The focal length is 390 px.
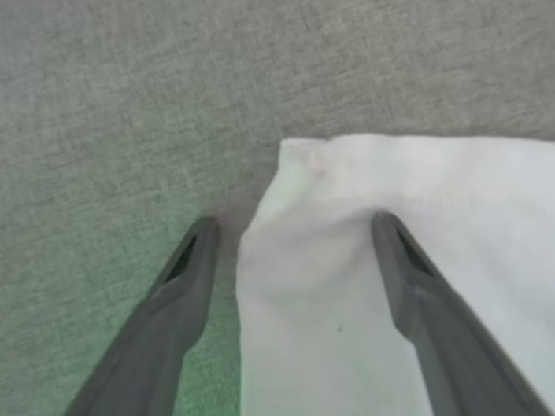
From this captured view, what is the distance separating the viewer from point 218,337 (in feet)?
0.387

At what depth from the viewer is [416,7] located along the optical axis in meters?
0.106

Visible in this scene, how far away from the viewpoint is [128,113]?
0.121 metres

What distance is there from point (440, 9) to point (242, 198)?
8.0cm

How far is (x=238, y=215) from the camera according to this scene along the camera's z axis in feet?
0.378

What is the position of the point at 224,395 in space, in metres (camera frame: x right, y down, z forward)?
(-0.015, 0.054, 0.120)

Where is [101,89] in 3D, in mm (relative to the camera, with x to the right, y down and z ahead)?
(-55, -38, 122)

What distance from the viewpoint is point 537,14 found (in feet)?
0.330

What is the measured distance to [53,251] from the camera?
127 mm

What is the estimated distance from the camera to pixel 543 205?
0.096 m

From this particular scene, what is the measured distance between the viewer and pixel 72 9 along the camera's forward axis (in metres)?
0.123

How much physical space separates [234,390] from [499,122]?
10.8cm

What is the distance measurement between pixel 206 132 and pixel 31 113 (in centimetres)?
6.0

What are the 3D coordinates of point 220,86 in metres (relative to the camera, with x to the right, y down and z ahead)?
(-0.017, -0.037, 0.116)

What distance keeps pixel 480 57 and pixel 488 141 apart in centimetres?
2.5

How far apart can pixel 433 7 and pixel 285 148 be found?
0.196ft

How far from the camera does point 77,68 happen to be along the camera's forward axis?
123mm

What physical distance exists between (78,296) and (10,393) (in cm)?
4.0
